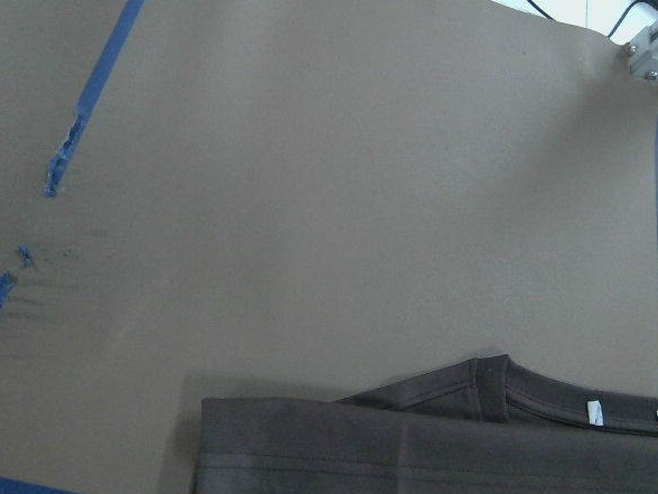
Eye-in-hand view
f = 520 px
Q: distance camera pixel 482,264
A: Roughly 336 mm.
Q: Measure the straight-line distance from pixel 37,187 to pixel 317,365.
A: They're about 186 mm apart.
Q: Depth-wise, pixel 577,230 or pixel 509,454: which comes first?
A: Pixel 509,454 is closer to the camera.
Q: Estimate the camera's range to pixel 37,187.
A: 293 mm or so.
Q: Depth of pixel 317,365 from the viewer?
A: I'd estimate 293 mm.
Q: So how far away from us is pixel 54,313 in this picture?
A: 274 mm, roughly.
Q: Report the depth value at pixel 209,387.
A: About 278 mm from the camera.
